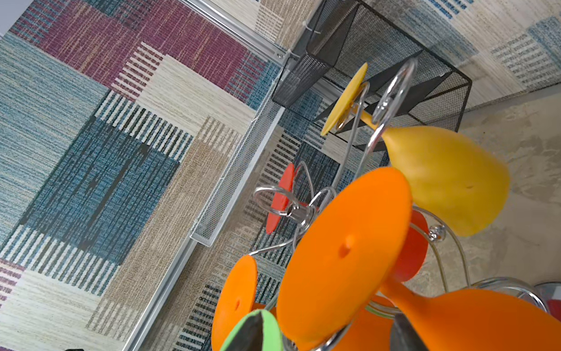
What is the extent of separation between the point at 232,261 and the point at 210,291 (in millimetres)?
85

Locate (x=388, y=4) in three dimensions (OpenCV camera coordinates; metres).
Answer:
(0.199, -0.292, 0.518)

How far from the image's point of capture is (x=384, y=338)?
0.264 meters

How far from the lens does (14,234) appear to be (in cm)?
74.3

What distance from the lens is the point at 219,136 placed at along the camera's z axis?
84.1 centimetres

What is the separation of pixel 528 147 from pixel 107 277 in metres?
0.901

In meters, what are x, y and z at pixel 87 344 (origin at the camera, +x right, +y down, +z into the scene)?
(-0.421, 0.350, 0.768)

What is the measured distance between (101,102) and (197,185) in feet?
0.932

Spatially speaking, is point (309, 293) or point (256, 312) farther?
point (309, 293)

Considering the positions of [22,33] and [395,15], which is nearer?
[395,15]

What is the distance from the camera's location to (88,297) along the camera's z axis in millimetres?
770

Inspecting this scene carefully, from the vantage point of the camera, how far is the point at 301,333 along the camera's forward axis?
0.109 meters

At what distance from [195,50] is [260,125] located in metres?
0.259

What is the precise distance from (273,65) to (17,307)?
2.554ft

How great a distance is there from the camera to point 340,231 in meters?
0.140

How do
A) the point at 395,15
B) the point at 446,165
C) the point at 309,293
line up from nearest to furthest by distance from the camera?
the point at 309,293 → the point at 446,165 → the point at 395,15

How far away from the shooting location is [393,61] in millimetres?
635

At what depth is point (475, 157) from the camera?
0.803 ft

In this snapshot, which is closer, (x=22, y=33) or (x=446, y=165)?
(x=446, y=165)

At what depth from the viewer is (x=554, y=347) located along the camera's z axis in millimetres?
121

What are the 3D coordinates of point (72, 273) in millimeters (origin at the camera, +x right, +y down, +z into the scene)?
(-453, 201, 764)

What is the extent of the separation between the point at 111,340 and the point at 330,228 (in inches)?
32.06

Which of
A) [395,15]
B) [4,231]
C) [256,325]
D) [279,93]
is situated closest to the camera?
[256,325]
